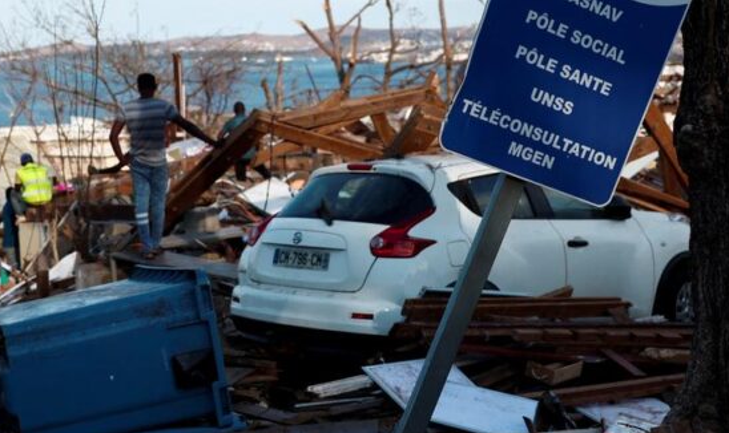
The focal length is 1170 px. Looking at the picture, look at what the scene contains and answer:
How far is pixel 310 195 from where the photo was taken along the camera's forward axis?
9304mm

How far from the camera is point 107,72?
37372mm

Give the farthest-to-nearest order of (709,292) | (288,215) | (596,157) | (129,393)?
1. (288,215)
2. (129,393)
3. (709,292)
4. (596,157)

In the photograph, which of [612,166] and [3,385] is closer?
[612,166]

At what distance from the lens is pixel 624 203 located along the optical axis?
393 inches

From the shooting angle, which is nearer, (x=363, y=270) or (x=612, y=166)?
(x=612, y=166)

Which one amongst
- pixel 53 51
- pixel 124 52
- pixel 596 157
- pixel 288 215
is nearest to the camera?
pixel 596 157

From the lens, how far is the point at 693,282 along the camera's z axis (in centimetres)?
613

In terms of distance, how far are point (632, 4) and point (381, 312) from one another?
13.6 ft

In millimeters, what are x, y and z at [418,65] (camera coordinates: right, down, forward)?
(1289, -3615, 27909)

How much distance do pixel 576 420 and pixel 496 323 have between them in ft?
4.14

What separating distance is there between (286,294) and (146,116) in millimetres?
4796

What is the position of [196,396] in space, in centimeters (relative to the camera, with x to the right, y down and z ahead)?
(-107, 115, 758)

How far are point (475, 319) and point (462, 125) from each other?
407cm

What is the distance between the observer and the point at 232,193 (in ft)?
65.1

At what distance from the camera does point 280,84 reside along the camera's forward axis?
30.6 metres

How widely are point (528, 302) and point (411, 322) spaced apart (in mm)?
1031

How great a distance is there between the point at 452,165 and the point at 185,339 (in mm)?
2718

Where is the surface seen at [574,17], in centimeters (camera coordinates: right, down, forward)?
(82, -78, 453)

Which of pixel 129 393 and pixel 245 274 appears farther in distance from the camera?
pixel 245 274

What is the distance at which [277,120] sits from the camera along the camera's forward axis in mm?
14077

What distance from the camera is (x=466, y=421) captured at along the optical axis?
22.4ft

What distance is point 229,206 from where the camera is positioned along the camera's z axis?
1823 cm
